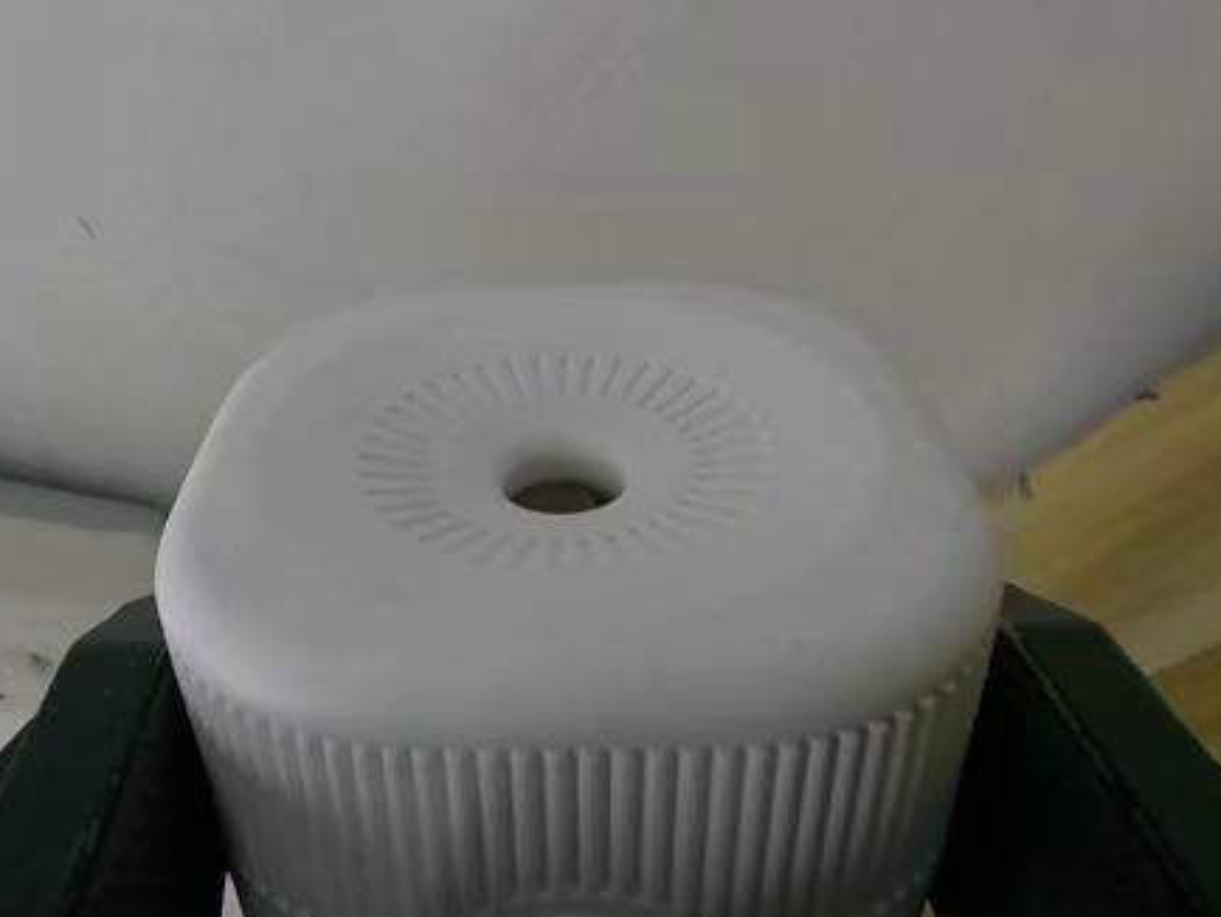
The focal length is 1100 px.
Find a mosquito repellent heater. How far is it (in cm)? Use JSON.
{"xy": [580, 600], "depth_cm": 6.5}
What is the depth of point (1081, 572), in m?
0.24
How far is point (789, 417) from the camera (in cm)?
8.1
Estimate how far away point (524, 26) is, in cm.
18.9
